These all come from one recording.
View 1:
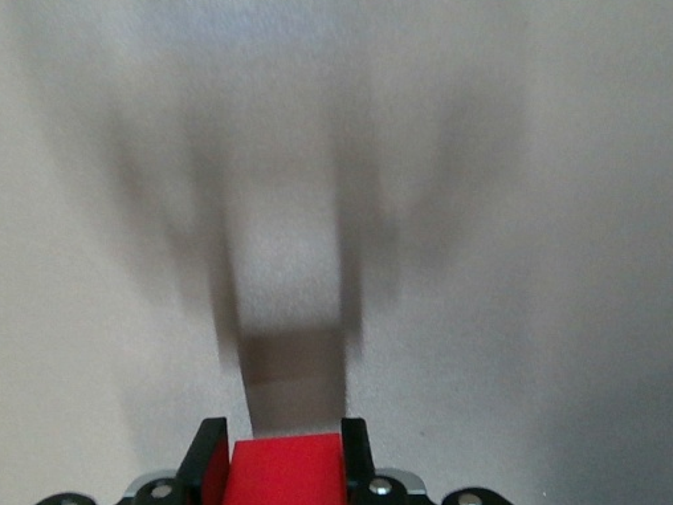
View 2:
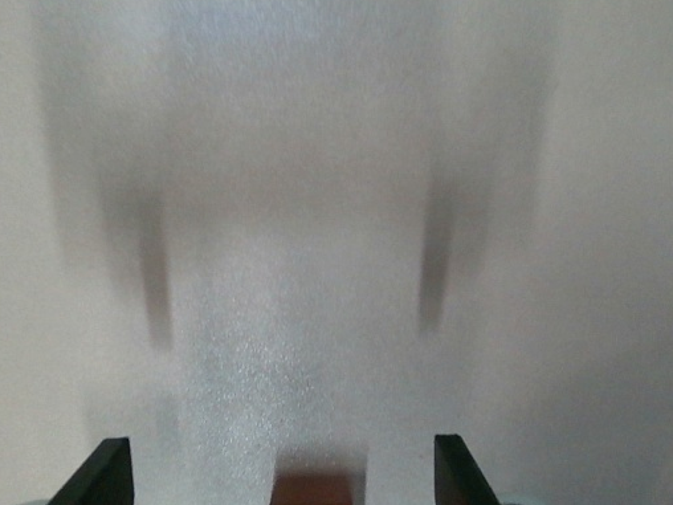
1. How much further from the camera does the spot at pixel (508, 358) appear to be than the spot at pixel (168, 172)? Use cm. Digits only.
3.2
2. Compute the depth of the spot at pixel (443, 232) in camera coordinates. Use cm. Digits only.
17.6
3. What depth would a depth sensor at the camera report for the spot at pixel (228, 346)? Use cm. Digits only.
18.1
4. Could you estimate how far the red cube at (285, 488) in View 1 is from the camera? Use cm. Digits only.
14.4
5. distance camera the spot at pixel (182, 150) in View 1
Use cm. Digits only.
15.3
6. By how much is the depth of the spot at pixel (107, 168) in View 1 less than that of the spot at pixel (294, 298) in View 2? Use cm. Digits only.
2.5
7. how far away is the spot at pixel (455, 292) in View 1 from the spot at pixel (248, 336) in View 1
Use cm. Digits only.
7.2
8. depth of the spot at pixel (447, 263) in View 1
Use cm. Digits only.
17.2
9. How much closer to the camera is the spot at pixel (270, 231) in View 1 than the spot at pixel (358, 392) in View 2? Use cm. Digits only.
2.8
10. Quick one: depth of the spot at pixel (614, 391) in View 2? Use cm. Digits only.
20.2
